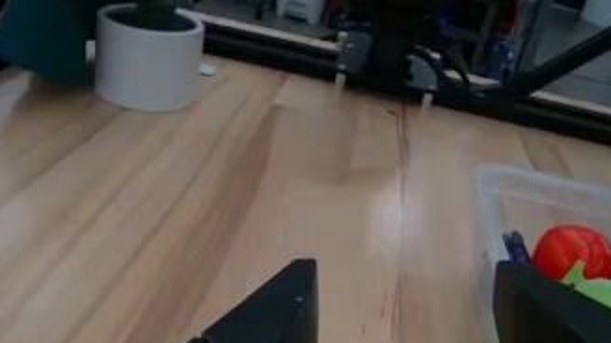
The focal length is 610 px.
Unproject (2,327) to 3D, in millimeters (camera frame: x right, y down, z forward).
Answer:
(-151, 78, 311)

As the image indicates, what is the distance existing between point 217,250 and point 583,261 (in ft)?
0.793

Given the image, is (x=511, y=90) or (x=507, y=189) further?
(x=511, y=90)

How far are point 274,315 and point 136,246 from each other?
12.86 inches

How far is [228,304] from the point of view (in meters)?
0.354

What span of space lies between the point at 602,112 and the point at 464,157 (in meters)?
0.315

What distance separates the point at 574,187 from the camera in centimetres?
41.7

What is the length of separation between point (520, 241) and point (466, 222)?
9.3cm

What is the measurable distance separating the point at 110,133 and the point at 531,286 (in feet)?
1.587

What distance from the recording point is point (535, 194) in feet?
1.383

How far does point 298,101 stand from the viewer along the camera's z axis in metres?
0.685

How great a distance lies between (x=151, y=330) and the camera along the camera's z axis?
1.069 feet

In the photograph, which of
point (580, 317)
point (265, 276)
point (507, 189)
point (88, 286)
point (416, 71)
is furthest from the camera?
point (416, 71)

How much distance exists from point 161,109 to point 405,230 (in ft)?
0.879

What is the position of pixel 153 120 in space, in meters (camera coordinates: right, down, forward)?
(-0.137, -0.047, 0.567)

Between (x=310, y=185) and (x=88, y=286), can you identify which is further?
(x=310, y=185)

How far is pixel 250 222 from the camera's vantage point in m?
0.438

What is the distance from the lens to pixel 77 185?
17.43 inches

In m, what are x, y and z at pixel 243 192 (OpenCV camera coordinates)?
(-0.047, 0.017, 0.476)

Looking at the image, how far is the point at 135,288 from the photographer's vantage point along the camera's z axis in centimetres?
35.5

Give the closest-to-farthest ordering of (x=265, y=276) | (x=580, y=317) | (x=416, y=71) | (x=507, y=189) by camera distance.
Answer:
1. (x=580, y=317)
2. (x=265, y=276)
3. (x=507, y=189)
4. (x=416, y=71)

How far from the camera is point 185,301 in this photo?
35.1cm

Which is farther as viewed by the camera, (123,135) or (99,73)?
(99,73)
